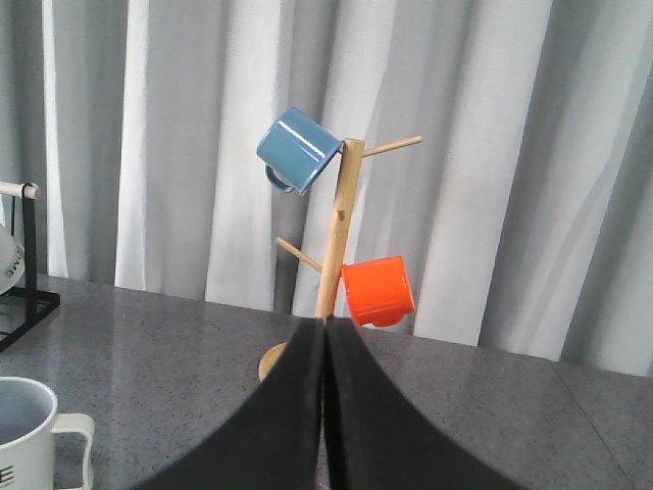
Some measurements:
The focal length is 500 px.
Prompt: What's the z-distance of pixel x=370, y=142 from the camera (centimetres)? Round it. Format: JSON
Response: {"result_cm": 67}

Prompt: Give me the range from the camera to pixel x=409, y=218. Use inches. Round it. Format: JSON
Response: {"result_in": 28}

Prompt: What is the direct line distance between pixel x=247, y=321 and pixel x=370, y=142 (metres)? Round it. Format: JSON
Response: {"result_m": 0.30}

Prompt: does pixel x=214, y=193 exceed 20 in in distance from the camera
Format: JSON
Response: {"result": true}

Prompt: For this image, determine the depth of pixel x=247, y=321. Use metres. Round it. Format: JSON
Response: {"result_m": 0.71}

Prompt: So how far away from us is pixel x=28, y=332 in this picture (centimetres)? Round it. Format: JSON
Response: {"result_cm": 60}

